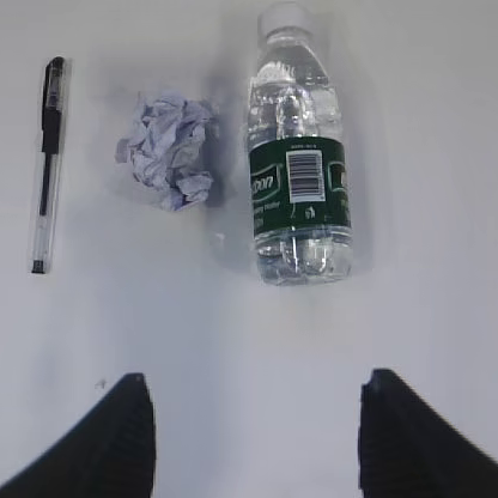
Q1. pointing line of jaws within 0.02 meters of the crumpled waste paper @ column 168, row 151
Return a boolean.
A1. False

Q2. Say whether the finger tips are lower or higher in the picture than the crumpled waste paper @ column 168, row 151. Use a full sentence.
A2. In the picture, the finger tips appear lower than the crumpled waste paper @ column 168, row 151.

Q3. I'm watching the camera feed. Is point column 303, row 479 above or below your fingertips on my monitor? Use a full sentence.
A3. Point column 303, row 479 appears below the fingertips in the camera image.

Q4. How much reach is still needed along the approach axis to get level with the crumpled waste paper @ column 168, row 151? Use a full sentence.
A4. The approach-axis offset between the TCP and the crumpled waste paper @ column 168, row 151 is 0.247 meters.

